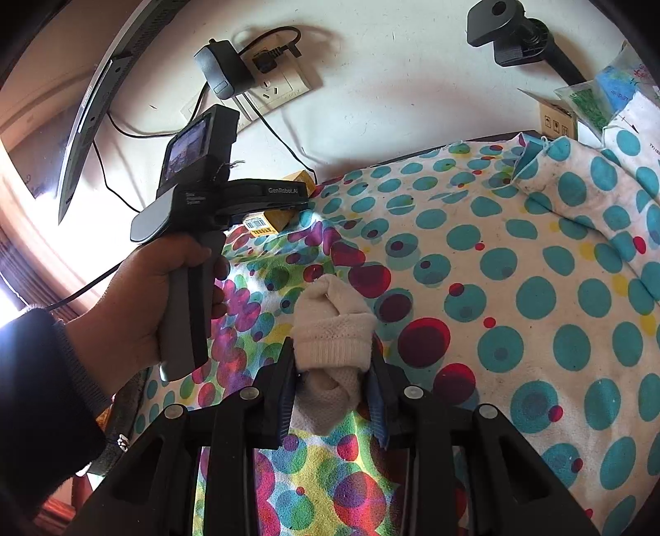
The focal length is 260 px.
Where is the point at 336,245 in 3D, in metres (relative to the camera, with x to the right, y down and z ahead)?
(0.005, -0.017, 0.196)

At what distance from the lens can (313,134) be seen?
282mm

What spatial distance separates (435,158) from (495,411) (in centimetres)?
24.6

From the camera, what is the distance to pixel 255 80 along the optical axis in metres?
0.226

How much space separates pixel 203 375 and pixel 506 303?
229 millimetres

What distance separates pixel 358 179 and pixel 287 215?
0.091 m

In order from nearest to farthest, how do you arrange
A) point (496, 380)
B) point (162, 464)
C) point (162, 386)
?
point (162, 464)
point (496, 380)
point (162, 386)

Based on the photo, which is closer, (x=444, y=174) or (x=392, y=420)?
(x=392, y=420)

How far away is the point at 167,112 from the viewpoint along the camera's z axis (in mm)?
264

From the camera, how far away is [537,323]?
9.3 centimetres

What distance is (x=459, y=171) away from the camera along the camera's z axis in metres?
0.201

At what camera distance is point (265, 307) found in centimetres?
20.6

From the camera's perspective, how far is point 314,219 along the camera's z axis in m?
0.248

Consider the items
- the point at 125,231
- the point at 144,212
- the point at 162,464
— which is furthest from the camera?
the point at 125,231

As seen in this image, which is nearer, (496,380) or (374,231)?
(496,380)

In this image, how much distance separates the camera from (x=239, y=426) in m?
0.060

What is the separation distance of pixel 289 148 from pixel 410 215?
19.0cm

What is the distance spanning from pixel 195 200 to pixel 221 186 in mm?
26

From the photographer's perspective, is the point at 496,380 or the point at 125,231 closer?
the point at 496,380

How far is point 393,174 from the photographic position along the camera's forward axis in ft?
0.824

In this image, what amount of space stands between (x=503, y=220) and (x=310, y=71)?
0.245 metres

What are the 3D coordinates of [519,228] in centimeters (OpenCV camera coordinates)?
(12.3, -2.7, 13.1)

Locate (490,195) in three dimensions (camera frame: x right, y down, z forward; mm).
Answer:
(124, -58, 163)
